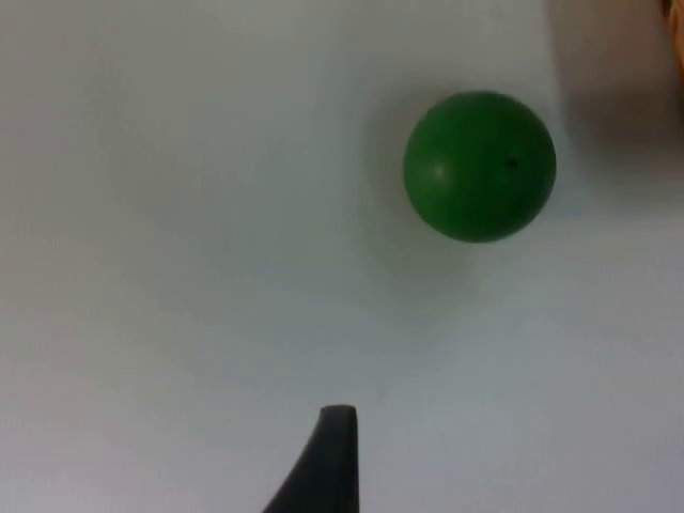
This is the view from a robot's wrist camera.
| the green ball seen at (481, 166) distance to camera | 0.18 meters |
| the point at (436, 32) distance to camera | 0.21 meters |
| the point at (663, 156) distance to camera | 0.23 meters |
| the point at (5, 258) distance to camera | 0.20 meters |
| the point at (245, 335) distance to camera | 0.21 meters |
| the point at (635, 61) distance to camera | 0.22 meters |
